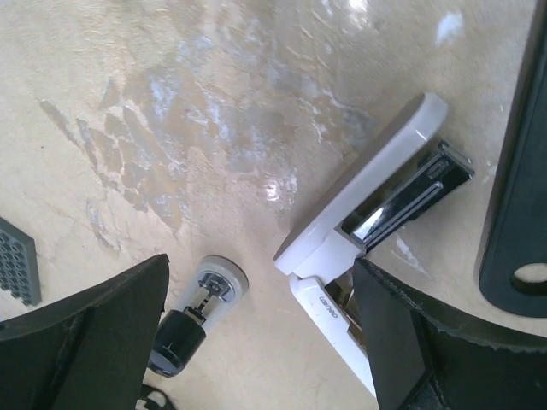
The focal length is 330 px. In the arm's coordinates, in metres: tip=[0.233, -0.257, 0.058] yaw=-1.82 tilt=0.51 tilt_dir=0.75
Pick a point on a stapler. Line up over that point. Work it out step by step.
Stapler: pixel (314, 256)
Where the gripper would land: (294, 216)
Error right in the picture ≈ 0.020 m
Error up in the picture ≈ -0.001 m
Picture right, in the arm's axes = (cos(yaw), sin(yaw)) = (cos(-1.82), sin(-1.82)) = (-0.247, -0.969)
Picture up, in the arm's axes = (-sin(yaw), cos(yaw)) = (0.969, -0.247)
Move = error right * picture right + error up * picture up = 0.020 * (-0.247, -0.969) + (-0.001) * (0.969, -0.247) = (-0.006, -0.019) m
New position = tip + move = (0.233, -0.257) + (-0.006, -0.019) = (0.227, -0.276) m
Distance to move = sqrt((-0.006)^2 + (-0.019)^2) = 0.01992 m
Already lined up (within 0.02 m)? 0.01992 < 0.02, so yes
